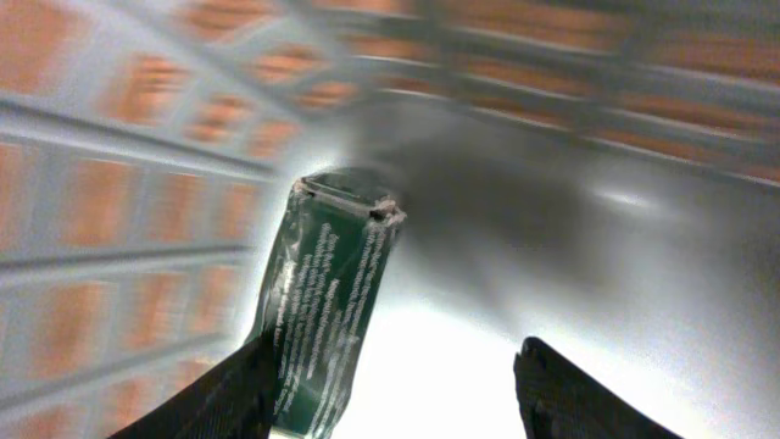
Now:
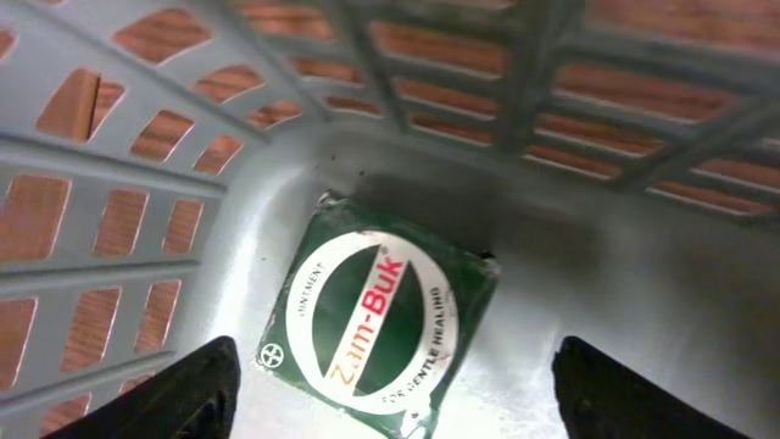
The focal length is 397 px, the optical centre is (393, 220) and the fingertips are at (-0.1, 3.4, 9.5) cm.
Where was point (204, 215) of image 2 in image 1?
[251, 199]
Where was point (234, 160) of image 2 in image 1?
[283, 142]
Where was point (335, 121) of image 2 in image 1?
[390, 99]
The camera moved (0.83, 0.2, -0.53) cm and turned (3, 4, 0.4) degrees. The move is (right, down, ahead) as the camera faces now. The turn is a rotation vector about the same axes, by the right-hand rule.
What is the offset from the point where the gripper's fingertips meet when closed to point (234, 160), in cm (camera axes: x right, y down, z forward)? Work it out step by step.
Match in image 1: (283, 142)
Lens distortion: small
Corrected for the turn = (283, 142) rotated by (-3, -4, -0.4) degrees = (253, 163)
Disparity in x = 253 − 234 = 19 px
Pixels from centre = 253 − 393 = -140 px
Depth = (focal length × move right − pixels from centre × move ahead) ÷ disparity = (397 × 0.83 − (-140) × (-0.53)) ÷ 19 = (329.51 − 74.2) ÷ 19 = 255.31 ÷ 19 = 13.4 cm
Right of the camera = (x − centre x) × depth ÷ focal length = (234 − 393) × 13.4 ÷ 397 = -5.4 cm
Down from the camera = (y − centre y) × depth ÷ focal length = (160 − 220) × 13.4 ÷ 397 = -2.0 cm
From the fingertips = (right, down, depth) − fingertips = (-5.4, -2.0, 13.4) − (-0.1, 3.4, 9.5) = (-5.3, -5.4, 3.9) cm
If I closed now, would that point be between the fingertips? no
